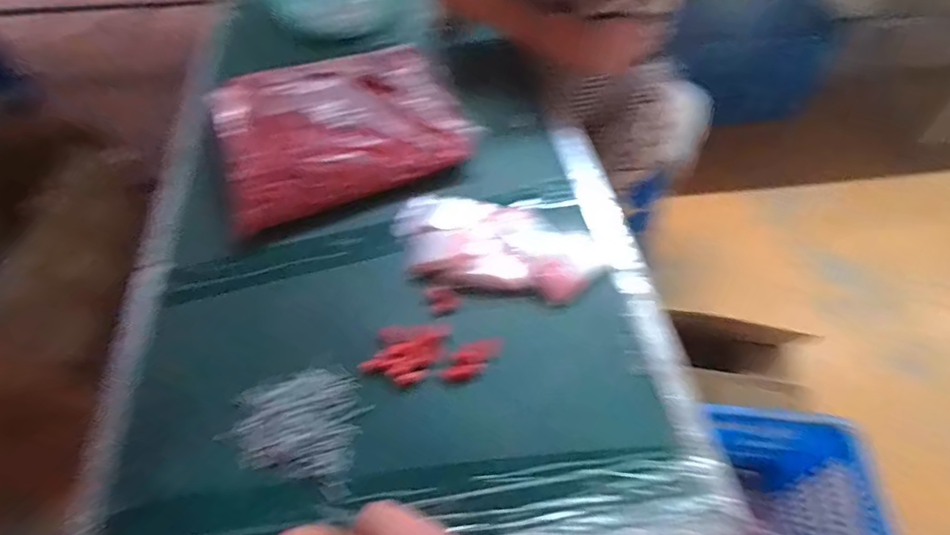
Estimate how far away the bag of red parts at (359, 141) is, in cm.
78.9
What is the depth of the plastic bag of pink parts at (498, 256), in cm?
66.9
